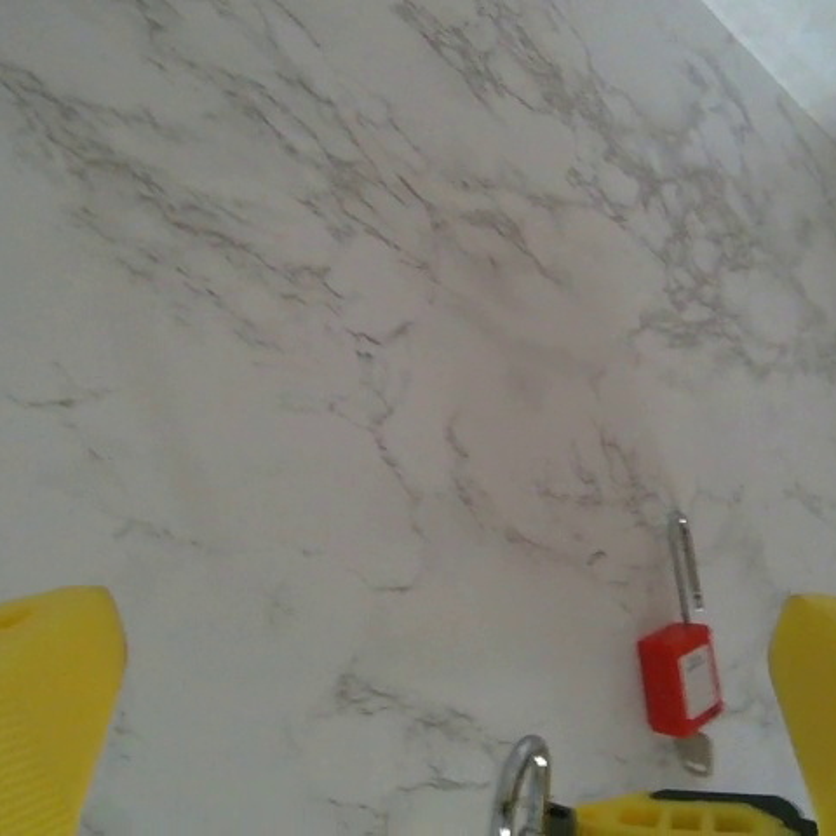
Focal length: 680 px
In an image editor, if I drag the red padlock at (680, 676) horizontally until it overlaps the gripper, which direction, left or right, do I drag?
left
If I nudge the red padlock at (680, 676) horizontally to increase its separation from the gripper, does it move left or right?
right
